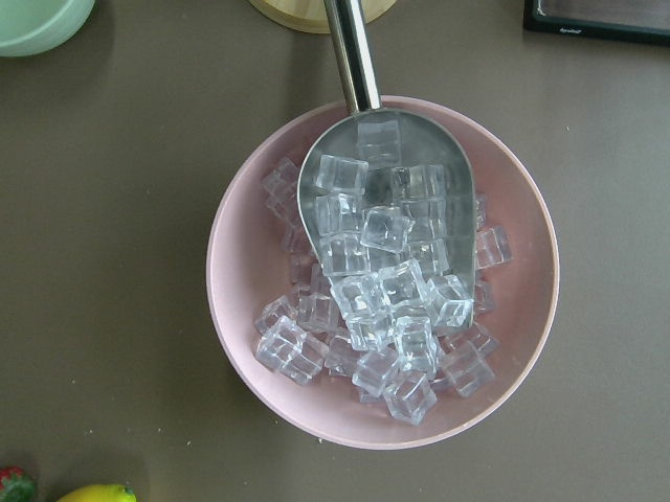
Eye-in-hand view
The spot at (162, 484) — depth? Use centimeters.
36.1
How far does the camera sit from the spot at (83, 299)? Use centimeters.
36.5
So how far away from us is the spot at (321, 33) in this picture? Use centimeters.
37.6
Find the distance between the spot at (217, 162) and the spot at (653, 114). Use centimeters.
34.2
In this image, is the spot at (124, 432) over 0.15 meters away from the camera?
yes
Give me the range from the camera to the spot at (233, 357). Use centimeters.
27.0
